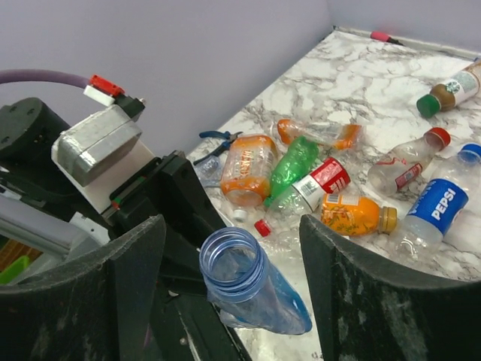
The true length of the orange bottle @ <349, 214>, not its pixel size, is 11.4 cm.
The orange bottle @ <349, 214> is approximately 6.3 cm in width.
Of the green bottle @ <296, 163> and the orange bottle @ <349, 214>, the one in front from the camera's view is the orange bottle.
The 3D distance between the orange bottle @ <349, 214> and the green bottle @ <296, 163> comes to 15.8 cm.
